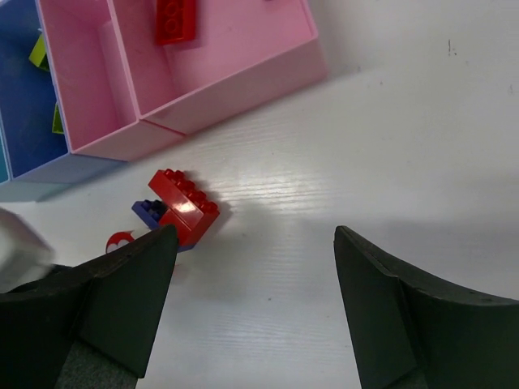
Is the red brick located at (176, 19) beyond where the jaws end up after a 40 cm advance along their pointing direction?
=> No.
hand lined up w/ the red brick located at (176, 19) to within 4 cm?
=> No.
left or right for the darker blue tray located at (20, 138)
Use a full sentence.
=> For alignment with the darker blue tray located at (20, 138), the direction of travel is left.
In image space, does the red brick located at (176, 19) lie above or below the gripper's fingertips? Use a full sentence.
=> The red brick located at (176, 19) appears above the gripper's fingertips in the photo.
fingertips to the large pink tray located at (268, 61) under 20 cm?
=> Yes.
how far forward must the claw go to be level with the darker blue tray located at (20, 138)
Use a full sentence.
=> The gripper's remaining advance to be level with the darker blue tray located at (20, 138) is 156 mm.
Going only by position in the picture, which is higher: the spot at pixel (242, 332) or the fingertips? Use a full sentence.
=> The fingertips are higher in the picture.
